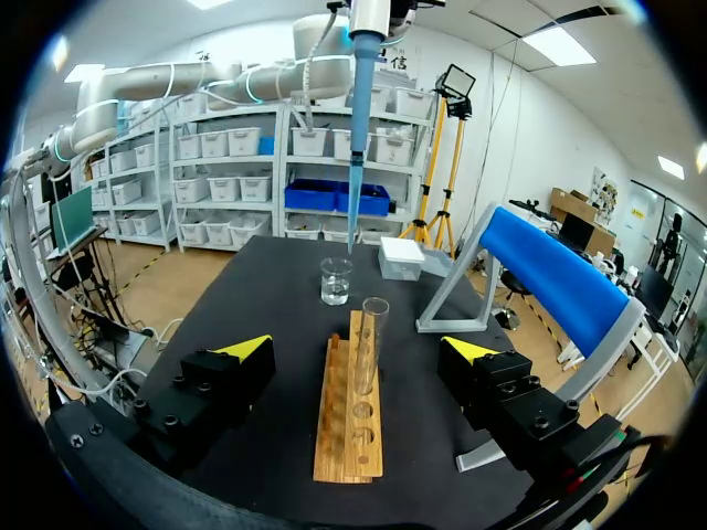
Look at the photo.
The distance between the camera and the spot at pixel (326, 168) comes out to 224 cm.
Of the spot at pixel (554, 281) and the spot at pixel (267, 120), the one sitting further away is the spot at pixel (267, 120).
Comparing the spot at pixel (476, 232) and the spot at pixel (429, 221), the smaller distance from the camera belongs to the spot at pixel (476, 232).
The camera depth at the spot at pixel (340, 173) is 227 cm.
